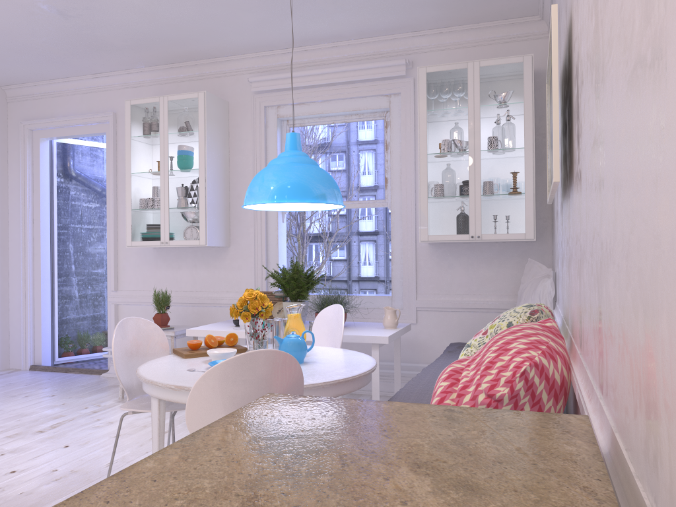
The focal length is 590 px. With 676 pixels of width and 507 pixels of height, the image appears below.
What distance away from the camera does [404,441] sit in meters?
0.95

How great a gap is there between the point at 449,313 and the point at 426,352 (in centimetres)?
37

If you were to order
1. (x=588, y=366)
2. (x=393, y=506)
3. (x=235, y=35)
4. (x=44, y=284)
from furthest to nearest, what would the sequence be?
(x=44, y=284) > (x=235, y=35) > (x=588, y=366) > (x=393, y=506)

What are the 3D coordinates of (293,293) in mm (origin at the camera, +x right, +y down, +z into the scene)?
(-340, 305, 4469)

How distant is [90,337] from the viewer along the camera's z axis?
6.51 meters

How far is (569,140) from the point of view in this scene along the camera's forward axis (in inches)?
89.9

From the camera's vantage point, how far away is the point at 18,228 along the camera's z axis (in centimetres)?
608

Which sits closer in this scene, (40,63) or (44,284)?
(40,63)

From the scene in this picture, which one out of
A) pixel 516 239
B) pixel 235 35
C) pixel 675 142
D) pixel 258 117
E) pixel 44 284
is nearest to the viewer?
pixel 675 142

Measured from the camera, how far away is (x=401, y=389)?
2.89 meters

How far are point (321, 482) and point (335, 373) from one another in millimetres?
1798

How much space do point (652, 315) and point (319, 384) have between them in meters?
1.78

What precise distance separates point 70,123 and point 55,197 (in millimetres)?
869

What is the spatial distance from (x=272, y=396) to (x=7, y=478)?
253cm

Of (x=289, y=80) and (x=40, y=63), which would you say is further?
(x=40, y=63)

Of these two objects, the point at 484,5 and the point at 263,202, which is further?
the point at 484,5

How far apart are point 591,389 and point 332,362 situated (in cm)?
155

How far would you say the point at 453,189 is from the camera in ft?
14.0

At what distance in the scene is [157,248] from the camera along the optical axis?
5.54 meters

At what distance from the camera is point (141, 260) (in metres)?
5.60

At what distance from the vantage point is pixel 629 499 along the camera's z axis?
849 millimetres

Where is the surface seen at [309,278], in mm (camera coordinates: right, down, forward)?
(-223, 198, 4556)

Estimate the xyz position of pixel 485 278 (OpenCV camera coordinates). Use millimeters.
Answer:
(1155, 199, 4583)
